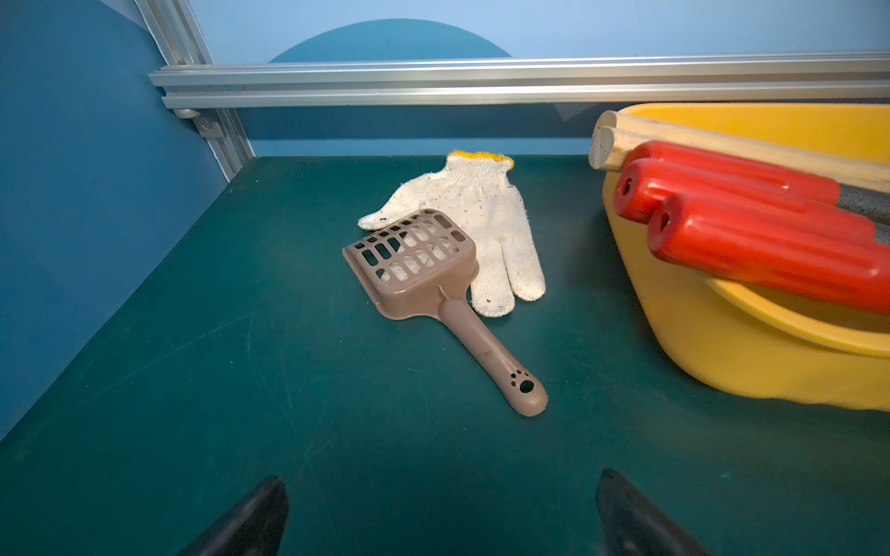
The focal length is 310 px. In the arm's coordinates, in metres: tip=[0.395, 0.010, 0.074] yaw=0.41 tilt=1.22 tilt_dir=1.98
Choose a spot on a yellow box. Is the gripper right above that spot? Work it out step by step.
Yellow box: pixel (761, 342)
Going straight down, the gripper lands at: (441, 524)
Gap right in the image ≈ 0.138 m
Gap up in the image ≈ 0.051 m
Image right, in the arm's axes = (cos(yaw), sin(yaw)) = (cos(0.41), sin(0.41)) = (0.917, 0.399)
Image up, in the arm's axes = (-sin(yaw), cos(yaw)) = (-0.399, 0.917)
Move = gap right × image right + gap up × image up = 0.138 × (0.917, 0.399) + 0.051 × (-0.399, 0.917) = (0.106, 0.102) m
Goal = tip + move = (0.395, 0.010) + (0.106, 0.102) = (0.501, 0.112) m
Distance to move = √(0.106² + 0.102²) = 0.147 m
Lined up (within 0.02 m)? 0.147 ≥ 0.02, so no
